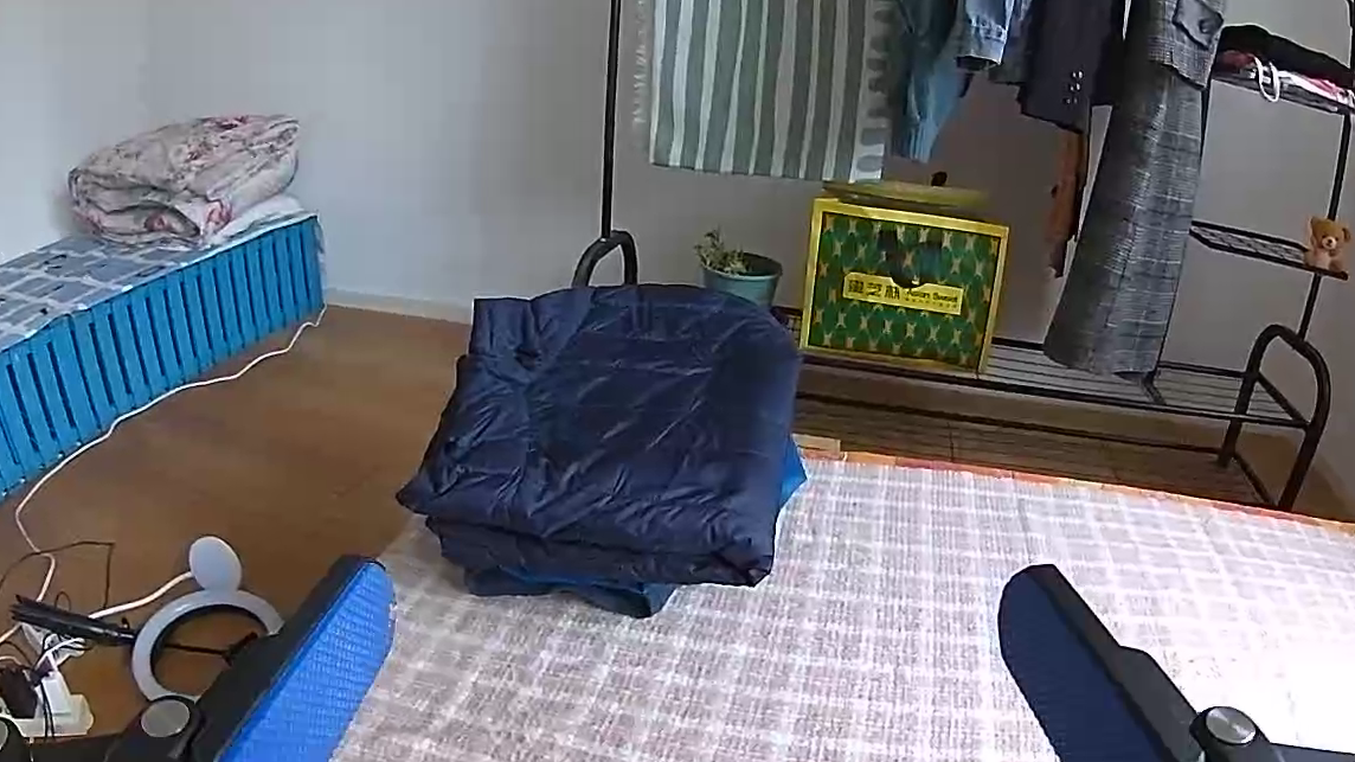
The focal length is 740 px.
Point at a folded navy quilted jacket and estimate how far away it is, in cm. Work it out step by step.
Location: (610, 426)
Edges: (442, 418), (785, 443)
Size in pixels = √((785 − 442)² + (443 − 418)²) = 344 px
Physical size ≈ 26.4 cm
Depth = focal length × physical size / size in pixels = 740 × 26.4 / 344 = 56.8 cm
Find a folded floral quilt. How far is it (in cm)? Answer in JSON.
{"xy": [182, 178], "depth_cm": 151.1}
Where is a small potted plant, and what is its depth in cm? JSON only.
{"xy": [742, 271], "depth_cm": 130.9}
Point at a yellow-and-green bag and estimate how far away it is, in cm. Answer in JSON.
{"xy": [907, 296], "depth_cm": 115.3}
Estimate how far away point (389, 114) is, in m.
1.818
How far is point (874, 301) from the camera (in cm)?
117.2
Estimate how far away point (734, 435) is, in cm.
54.5
